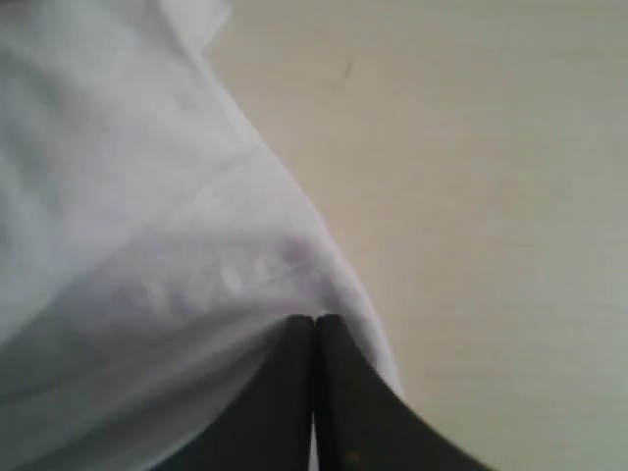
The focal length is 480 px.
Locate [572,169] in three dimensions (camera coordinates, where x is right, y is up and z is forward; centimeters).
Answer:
(6.2, 1.1, 11.6)

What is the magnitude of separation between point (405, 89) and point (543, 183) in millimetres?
40

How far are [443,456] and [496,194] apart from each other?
69 mm

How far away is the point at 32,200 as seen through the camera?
10.9cm

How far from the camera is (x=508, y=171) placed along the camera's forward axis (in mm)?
116

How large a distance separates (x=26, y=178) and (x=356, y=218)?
75 millimetres

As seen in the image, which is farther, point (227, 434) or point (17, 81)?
point (17, 81)

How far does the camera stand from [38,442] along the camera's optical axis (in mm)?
113

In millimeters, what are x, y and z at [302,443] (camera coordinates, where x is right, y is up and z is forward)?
(-1, -32, 68)

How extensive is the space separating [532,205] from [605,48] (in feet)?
0.13

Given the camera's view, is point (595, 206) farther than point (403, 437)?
Yes

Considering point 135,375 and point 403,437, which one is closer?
point 403,437

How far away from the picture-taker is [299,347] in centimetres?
9.7

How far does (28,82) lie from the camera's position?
0.11 m

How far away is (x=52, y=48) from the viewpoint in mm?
110

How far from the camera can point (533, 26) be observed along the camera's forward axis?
0.11 metres

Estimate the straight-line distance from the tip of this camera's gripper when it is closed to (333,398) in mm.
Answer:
40

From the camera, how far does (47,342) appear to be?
11.2 centimetres

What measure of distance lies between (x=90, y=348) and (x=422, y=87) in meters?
0.10

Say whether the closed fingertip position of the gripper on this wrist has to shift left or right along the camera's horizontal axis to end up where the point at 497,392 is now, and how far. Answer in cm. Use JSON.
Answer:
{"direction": "right", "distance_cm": 4.5}

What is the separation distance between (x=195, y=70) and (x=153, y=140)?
19 mm

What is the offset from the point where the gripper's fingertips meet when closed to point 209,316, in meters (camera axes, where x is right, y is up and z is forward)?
(-0.024, 0.008, -0.005)

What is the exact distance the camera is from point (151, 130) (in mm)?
112

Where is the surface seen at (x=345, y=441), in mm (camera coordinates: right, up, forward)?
(5, -31, 67)
